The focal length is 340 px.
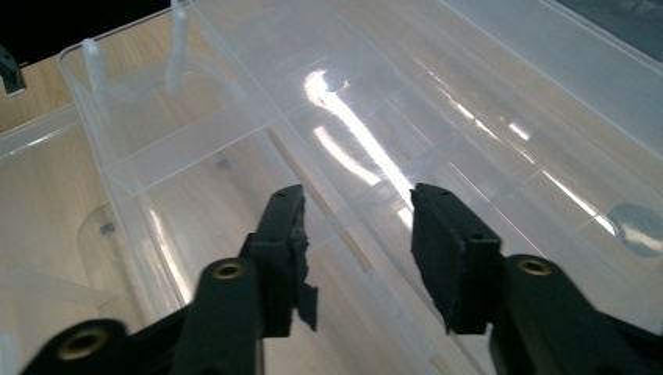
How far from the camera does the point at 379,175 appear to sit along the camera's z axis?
1.007 feet

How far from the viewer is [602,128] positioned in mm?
339

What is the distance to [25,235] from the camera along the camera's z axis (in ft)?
1.033

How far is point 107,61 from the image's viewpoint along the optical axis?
0.423 meters

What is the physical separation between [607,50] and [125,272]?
556 mm

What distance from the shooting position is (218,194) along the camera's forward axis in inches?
12.77

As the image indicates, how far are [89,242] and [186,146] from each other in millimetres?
124

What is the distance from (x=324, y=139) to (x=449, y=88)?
15.8cm

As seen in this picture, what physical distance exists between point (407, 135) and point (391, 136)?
0.61 inches

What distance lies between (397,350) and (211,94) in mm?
312

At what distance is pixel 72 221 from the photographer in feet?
1.048

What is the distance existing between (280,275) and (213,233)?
251 mm

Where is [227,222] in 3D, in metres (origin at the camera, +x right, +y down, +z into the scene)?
(-0.094, 0.032, 0.309)

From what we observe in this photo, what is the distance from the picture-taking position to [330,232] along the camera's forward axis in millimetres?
295

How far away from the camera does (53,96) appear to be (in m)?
0.397

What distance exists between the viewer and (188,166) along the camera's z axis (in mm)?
340

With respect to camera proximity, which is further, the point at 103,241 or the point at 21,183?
the point at 21,183

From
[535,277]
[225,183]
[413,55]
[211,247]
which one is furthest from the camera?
[413,55]

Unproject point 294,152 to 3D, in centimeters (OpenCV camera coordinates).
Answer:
(-3.4, -3.4, 32.5)

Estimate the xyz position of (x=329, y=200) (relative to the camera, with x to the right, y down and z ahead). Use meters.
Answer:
(-0.001, 0.012, 0.295)

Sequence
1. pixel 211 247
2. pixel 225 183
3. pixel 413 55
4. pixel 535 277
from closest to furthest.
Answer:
pixel 535 277, pixel 211 247, pixel 225 183, pixel 413 55
